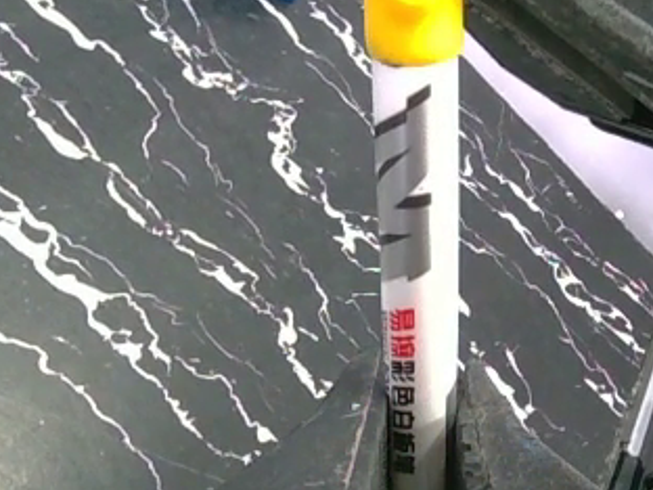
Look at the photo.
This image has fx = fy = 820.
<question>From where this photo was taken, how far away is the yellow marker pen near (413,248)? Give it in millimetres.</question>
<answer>100</answer>
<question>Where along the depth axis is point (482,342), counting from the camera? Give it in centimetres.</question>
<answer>48.6</answer>
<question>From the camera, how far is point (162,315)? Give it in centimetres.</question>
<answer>38.1</answer>
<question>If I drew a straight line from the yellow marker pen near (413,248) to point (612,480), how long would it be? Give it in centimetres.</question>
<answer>44.2</answer>
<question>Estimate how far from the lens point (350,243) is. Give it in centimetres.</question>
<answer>47.0</answer>
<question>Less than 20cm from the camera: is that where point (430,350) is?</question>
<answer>Yes.</answer>
